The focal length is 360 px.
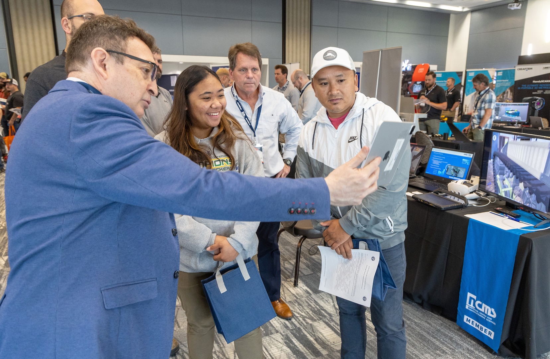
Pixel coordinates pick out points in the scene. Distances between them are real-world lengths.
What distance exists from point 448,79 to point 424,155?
6.69m

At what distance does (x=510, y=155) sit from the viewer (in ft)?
6.91

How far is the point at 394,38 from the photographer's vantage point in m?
11.5

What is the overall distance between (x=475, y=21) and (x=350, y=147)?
13190 mm

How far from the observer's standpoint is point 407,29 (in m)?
11.6

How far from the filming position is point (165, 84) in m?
8.41

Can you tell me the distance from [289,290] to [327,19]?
9.51m

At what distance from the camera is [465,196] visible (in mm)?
2412

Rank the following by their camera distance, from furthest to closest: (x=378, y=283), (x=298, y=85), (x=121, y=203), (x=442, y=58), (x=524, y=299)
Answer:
1. (x=442, y=58)
2. (x=298, y=85)
3. (x=524, y=299)
4. (x=378, y=283)
5. (x=121, y=203)

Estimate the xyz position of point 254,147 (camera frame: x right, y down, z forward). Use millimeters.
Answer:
(-120, -184, 2084)

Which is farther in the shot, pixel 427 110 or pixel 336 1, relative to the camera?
pixel 336 1

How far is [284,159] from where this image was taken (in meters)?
2.88

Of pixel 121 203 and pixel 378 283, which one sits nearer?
pixel 121 203

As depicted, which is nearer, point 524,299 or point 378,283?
point 378,283

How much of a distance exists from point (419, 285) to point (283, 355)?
3.51ft

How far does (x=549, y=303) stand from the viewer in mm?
1889

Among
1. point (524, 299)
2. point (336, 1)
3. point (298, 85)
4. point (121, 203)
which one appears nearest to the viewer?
point (121, 203)

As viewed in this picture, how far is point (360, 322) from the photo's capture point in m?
1.71

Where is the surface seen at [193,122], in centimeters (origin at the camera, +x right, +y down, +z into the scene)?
(-38, -27, 169)

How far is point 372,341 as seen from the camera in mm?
2170

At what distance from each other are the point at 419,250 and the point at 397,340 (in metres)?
1.04

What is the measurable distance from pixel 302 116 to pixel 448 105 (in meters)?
4.29

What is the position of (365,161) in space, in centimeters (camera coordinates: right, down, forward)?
(22, -4, 86)
